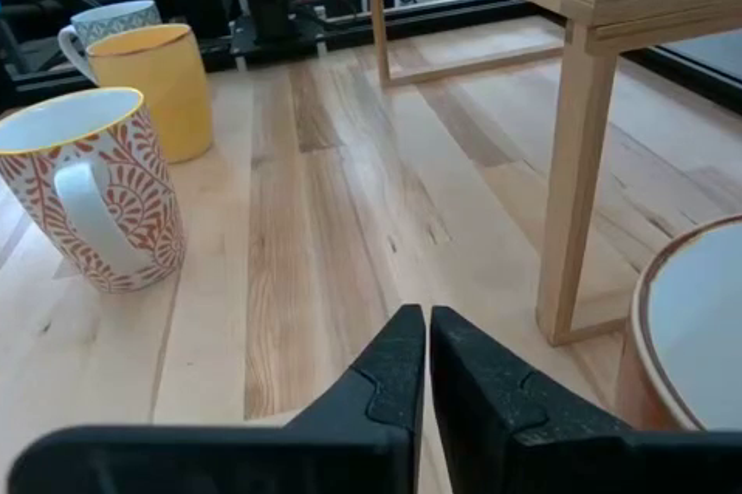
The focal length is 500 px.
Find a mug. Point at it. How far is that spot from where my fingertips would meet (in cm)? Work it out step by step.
Where the fingertips would meet: pixel (431, 326), depth ~ 10.9 cm
Mug: pixel (75, 155), depth ~ 26.0 cm
Ahead = object depth - fingertip depth = 26.0 - 10.9 = 15.1 cm
Right of the fingertips ~ -17.1 cm
Down from the fingertips ~ -6.3 cm
Straight-line distance = sqrt(ahead**2 + right**2 + down**2) = sqrt(15.1**2 + (-17.1)**2 + (-6.3)**2) = 23.7 cm
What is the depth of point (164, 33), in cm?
46.7
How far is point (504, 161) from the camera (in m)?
0.406
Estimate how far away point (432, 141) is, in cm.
44.9
